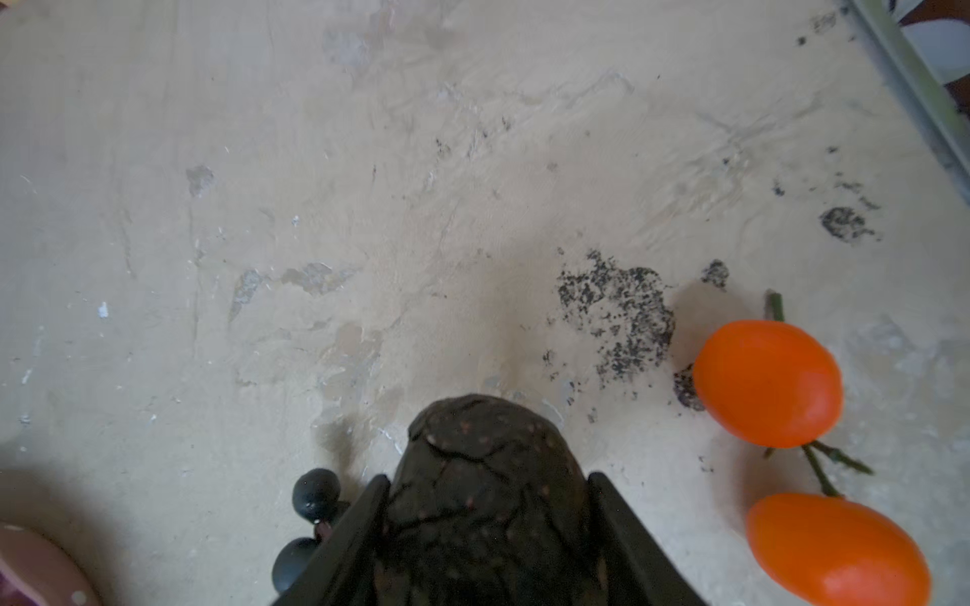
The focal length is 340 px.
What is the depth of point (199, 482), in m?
0.169
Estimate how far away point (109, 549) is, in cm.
17.0
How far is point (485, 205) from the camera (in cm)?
17.3
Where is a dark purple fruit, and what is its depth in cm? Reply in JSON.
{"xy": [318, 485], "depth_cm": 13.9}
